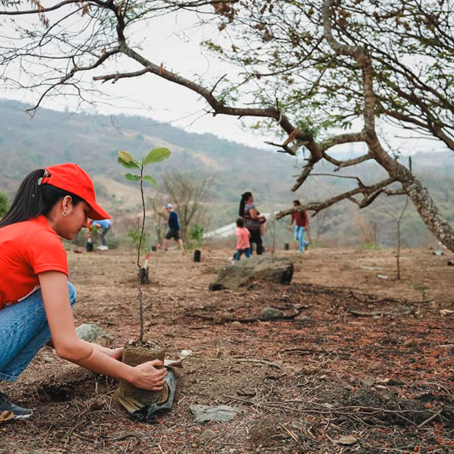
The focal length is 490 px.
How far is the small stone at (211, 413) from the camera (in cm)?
236.9
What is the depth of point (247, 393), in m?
2.60
